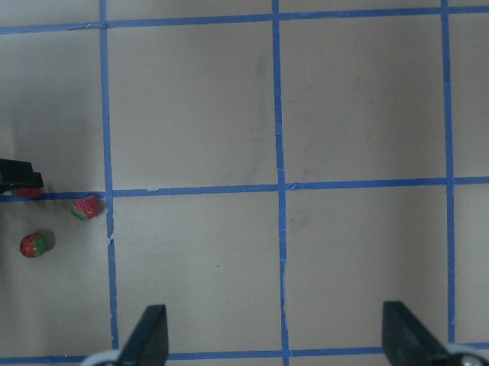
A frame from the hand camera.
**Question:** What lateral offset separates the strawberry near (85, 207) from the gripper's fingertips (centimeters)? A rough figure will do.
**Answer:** left: 23

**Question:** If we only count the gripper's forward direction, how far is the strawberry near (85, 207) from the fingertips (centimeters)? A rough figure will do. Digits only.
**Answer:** 31

